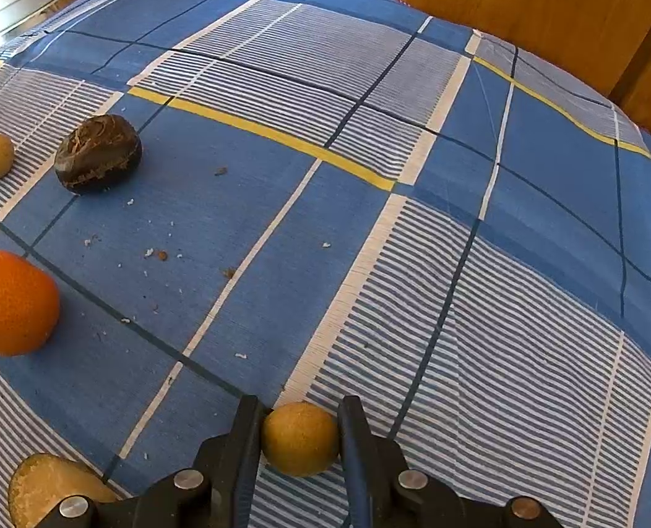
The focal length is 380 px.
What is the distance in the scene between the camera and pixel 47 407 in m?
0.11

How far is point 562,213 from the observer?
6.94 inches

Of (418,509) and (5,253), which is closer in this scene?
(418,509)

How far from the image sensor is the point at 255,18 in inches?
9.52

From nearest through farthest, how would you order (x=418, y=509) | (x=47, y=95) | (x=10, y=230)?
(x=418, y=509) < (x=10, y=230) < (x=47, y=95)

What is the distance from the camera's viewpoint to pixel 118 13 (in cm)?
24.6

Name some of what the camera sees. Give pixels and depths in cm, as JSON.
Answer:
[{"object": "small yellow fruit", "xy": [301, 438], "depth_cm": 10.2}, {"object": "blue checked cloth", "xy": [524, 258], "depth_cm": 15.9}]

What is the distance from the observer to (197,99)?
190 mm

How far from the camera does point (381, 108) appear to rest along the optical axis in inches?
7.74

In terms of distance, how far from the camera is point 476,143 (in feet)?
0.63

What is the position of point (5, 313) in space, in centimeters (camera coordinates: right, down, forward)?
(-10.7, 1.3, 9.4)

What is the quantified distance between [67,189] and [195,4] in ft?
0.71

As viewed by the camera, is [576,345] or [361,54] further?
[361,54]

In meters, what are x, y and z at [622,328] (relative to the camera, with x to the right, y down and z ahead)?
(0.152, 0.027, 0.148)

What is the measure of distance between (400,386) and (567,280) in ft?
0.33

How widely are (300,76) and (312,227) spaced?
10.8 centimetres

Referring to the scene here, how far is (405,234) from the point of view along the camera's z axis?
6.19 inches

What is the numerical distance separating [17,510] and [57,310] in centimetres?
7.5
